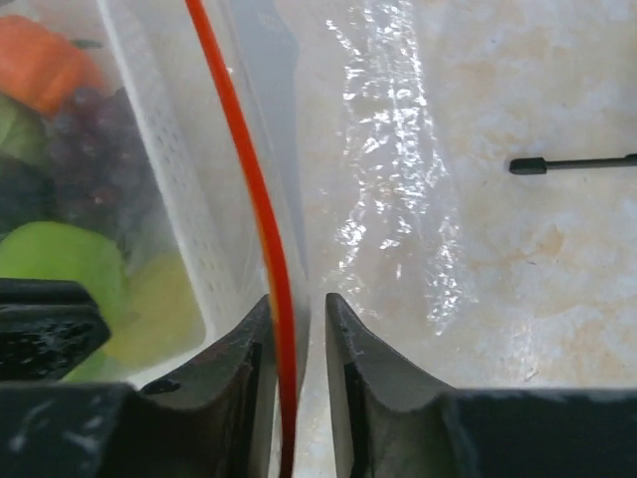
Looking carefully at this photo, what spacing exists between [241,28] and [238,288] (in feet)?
0.68

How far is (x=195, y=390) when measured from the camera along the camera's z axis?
0.07 metres

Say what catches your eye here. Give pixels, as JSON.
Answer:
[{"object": "zipper", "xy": [240, 138]}]

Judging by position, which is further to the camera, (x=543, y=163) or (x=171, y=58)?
(x=171, y=58)

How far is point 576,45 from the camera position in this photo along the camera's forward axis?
0.30 m

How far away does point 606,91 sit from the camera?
290 millimetres

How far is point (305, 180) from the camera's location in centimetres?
32.0

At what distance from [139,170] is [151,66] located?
0.09 meters

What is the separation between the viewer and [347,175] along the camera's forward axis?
315 millimetres

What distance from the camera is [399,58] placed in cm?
31.8

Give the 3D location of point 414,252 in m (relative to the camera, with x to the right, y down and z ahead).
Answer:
(0.067, 0.009, 0.300)

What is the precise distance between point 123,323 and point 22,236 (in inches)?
2.96

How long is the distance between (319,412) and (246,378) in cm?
24.1

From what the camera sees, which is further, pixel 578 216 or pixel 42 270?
pixel 578 216

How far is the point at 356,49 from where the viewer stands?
325mm

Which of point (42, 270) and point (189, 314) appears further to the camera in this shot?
point (189, 314)

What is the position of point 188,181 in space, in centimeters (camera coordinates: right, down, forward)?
(-9.2, -4.1, 30.5)

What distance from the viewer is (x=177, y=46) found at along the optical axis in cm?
35.3
